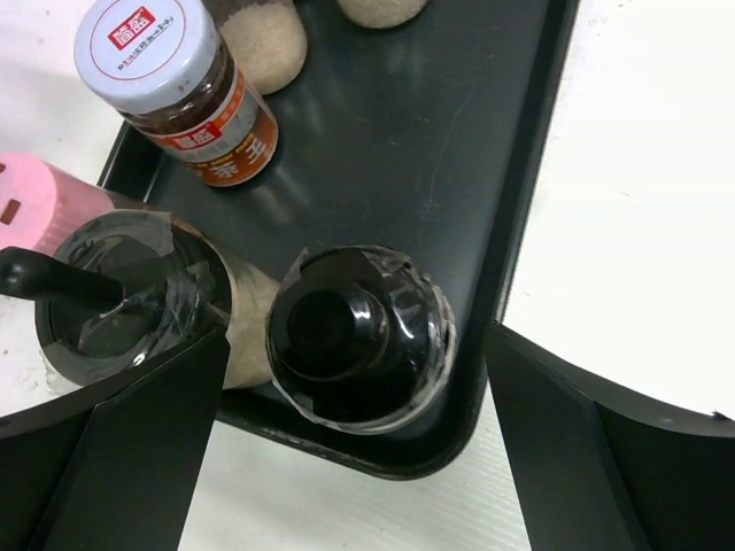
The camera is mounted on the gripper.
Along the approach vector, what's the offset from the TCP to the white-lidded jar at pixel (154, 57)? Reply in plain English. 109 millimeters more.
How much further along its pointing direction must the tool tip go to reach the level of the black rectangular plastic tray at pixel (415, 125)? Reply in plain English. The black rectangular plastic tray is 158 millimeters ahead.
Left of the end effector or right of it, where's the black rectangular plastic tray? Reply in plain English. It's right for the black rectangular plastic tray.
